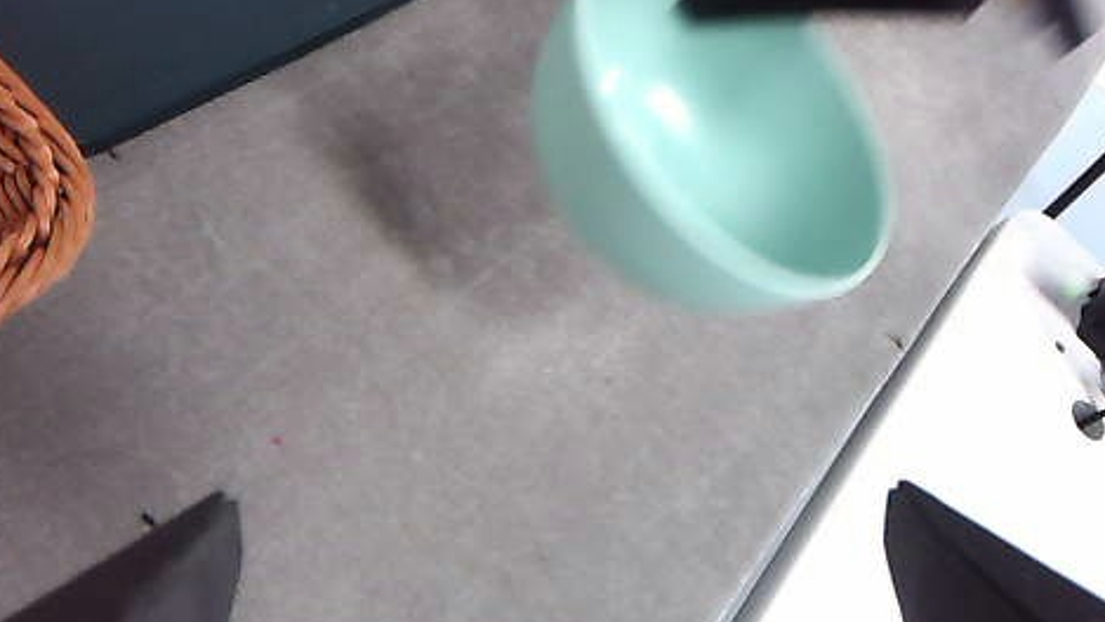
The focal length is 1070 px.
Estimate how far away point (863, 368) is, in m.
0.464
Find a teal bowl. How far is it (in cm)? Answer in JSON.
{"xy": [708, 151], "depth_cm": 38.8}
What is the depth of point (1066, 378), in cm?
52.2
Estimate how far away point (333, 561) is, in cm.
32.5
